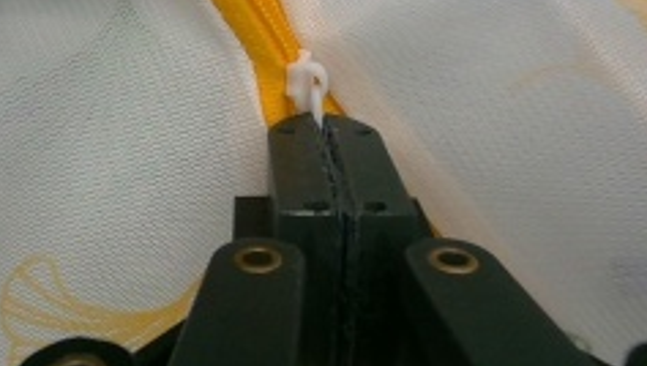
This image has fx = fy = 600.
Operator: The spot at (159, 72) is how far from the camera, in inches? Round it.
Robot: 6 inches
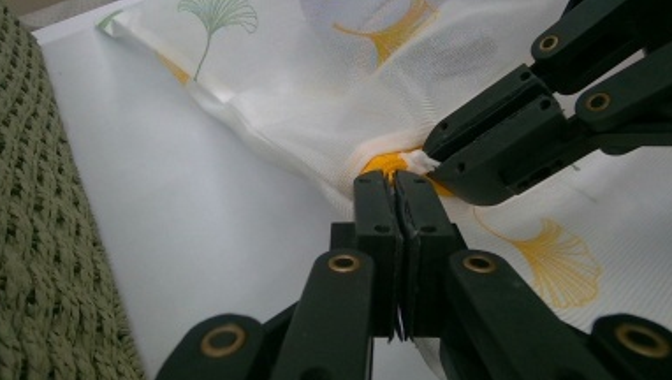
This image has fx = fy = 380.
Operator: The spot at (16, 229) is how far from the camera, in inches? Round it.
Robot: 5 inches
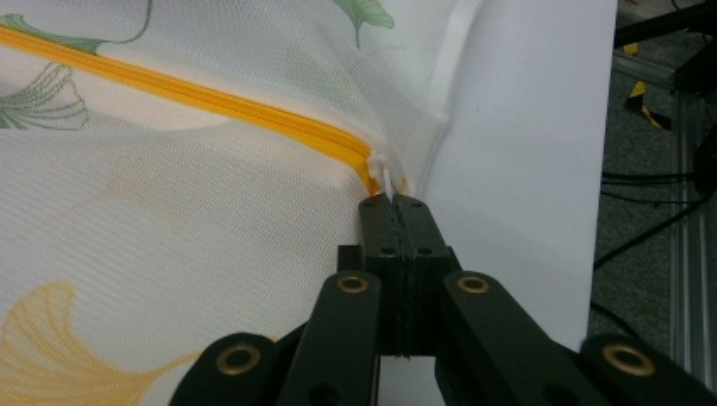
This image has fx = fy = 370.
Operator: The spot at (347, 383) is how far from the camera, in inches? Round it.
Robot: 2 inches
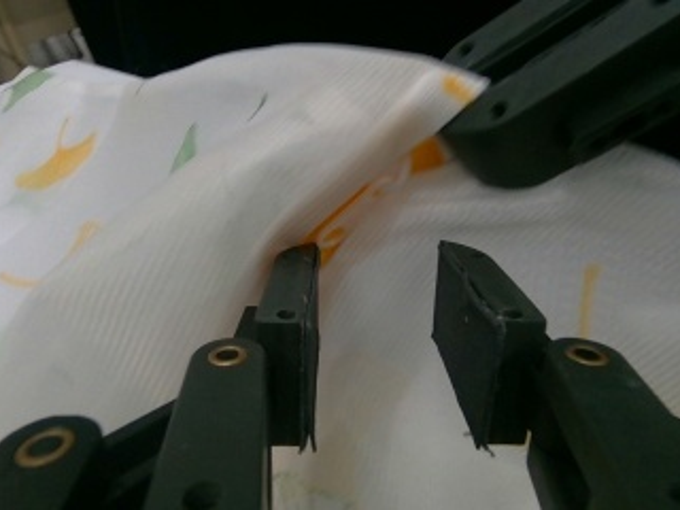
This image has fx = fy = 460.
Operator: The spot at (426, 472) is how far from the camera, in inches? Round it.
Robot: 6 inches
